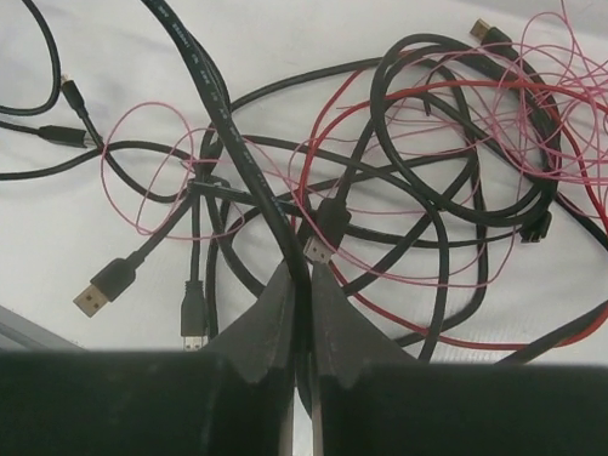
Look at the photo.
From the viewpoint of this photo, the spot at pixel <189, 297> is thirty-two centimetres away.
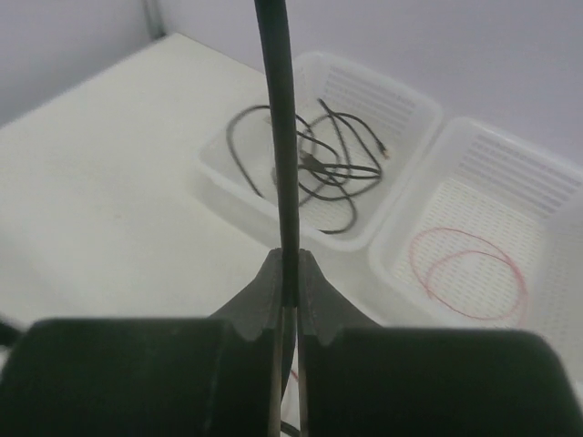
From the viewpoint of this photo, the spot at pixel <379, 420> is three centimetres away.
